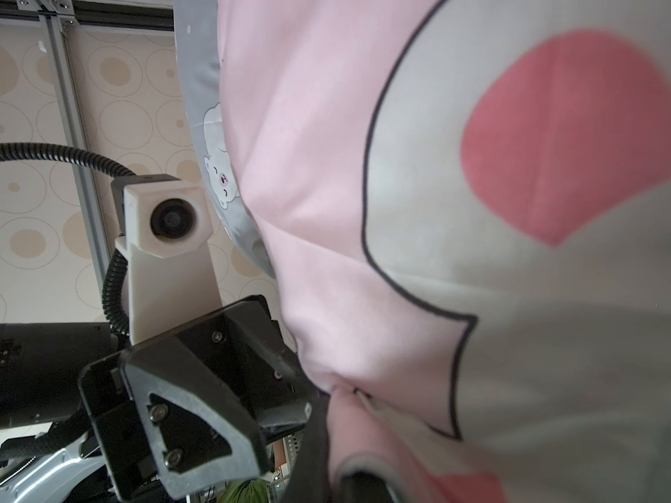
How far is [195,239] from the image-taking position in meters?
0.152

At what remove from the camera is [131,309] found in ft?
0.493

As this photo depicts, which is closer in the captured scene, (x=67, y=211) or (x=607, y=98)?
(x=607, y=98)

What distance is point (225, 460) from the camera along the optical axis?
10.7 centimetres

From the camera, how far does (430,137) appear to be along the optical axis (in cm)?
5.6

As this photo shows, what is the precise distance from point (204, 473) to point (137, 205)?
11.4 centimetres

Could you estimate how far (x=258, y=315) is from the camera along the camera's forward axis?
166mm

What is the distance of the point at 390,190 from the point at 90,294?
0.824 m

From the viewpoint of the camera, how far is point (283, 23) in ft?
0.240

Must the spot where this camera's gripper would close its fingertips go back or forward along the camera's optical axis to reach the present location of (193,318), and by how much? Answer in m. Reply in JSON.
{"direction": "forward", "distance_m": 0.076}

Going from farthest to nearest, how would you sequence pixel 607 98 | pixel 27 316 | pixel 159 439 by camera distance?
pixel 27 316, pixel 159 439, pixel 607 98

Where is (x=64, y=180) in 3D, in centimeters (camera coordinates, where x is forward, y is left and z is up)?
(62.0, 59.9, 14.6)

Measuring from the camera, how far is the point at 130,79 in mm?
663

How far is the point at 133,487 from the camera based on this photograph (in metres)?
0.142

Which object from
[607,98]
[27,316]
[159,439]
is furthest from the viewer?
[27,316]

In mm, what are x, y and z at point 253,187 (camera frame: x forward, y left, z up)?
(100, 29, 21)

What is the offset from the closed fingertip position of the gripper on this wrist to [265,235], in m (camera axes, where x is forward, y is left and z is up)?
(0.009, 0.026, 0.056)

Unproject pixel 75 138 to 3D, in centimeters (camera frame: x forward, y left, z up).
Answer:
(61.7, 57.1, 23.3)

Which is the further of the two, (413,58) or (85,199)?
(85,199)

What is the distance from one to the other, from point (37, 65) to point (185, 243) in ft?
2.632

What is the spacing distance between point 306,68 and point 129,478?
0.190 meters

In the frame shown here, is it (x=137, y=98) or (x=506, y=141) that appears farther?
(x=137, y=98)

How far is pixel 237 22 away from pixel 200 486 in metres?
0.166

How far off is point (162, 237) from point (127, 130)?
2.321 feet

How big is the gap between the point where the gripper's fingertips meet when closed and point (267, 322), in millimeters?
77

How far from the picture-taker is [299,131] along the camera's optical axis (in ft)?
0.249

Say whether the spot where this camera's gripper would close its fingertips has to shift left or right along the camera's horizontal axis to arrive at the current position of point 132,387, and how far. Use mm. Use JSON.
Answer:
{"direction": "left", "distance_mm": 95}
